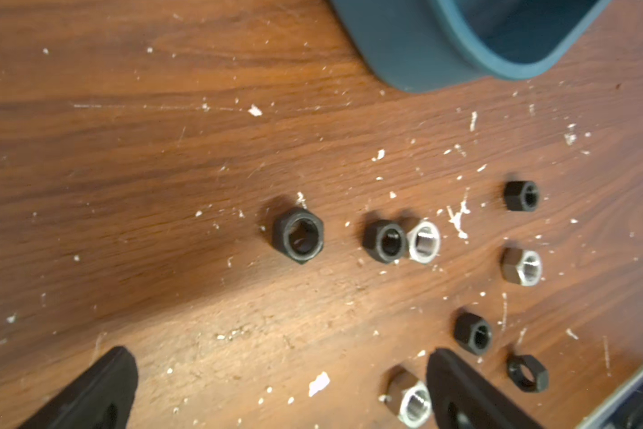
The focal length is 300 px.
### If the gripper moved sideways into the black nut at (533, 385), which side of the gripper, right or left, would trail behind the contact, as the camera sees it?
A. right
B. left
B. left

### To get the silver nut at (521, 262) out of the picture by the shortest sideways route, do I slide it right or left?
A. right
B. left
A. right

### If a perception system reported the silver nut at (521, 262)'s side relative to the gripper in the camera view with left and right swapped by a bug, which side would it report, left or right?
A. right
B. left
B. left

